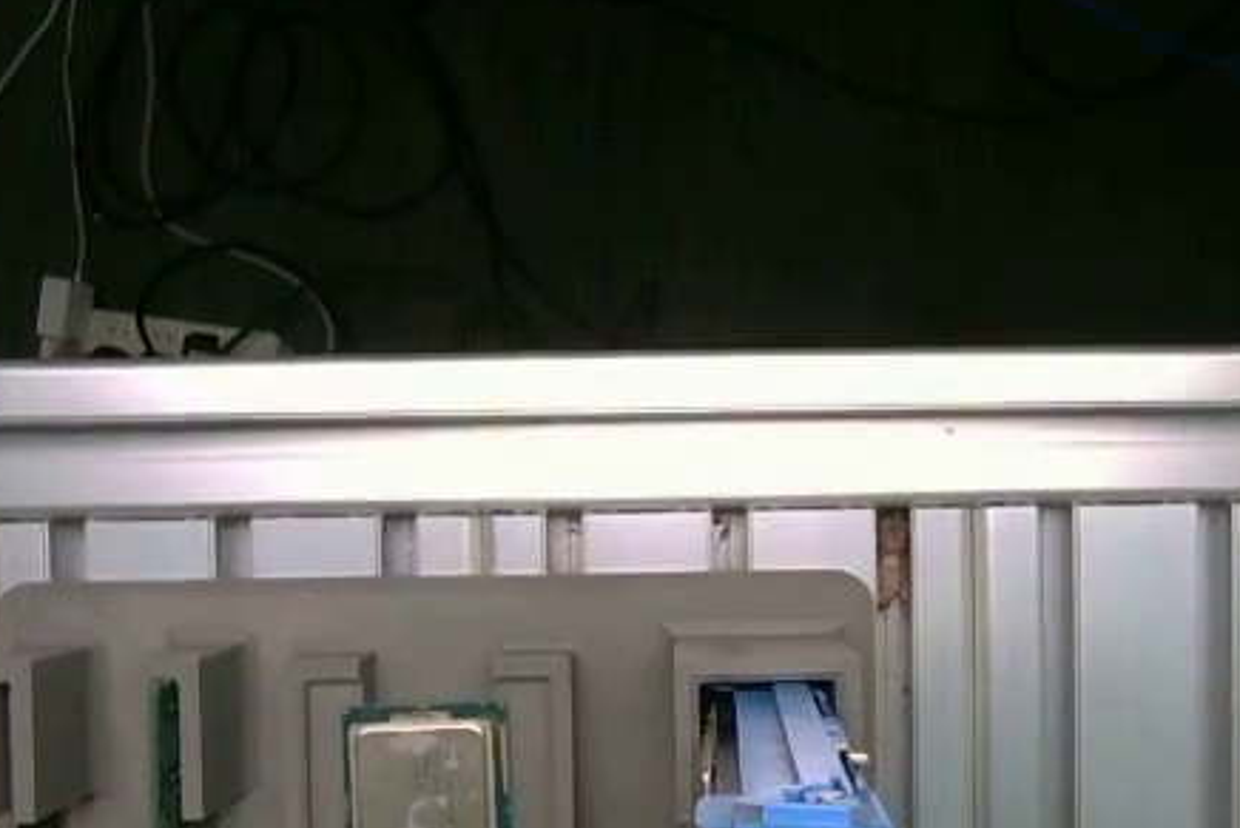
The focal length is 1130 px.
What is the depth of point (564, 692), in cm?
25.5
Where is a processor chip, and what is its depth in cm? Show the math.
Position in the image: (425, 769)
Edge pixels: (349, 791), (506, 784)
Span in pixels = sqrt((506 - 349)^2 + (791 - 784)^2) = 157 px
True span ≈ 3.5 cm
Depth = focal length * true span / span in pixels = 1130 * 3.5 / 157 = 25.2 cm
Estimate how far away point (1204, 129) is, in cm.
112.9
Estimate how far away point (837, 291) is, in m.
1.114
